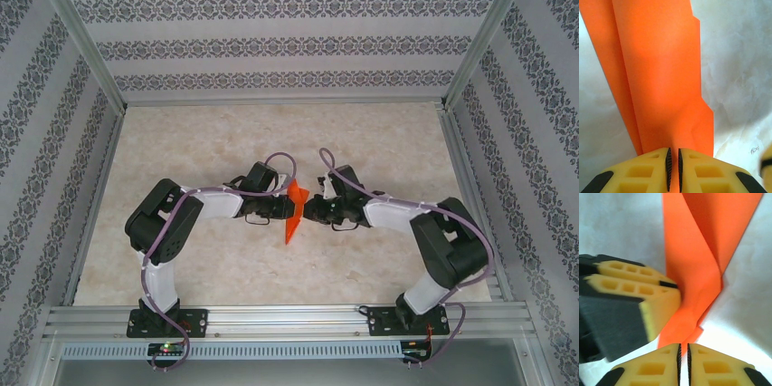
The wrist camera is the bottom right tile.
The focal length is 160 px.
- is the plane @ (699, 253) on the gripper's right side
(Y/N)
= Y
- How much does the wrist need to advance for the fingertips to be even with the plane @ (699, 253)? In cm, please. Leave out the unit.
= 4.6
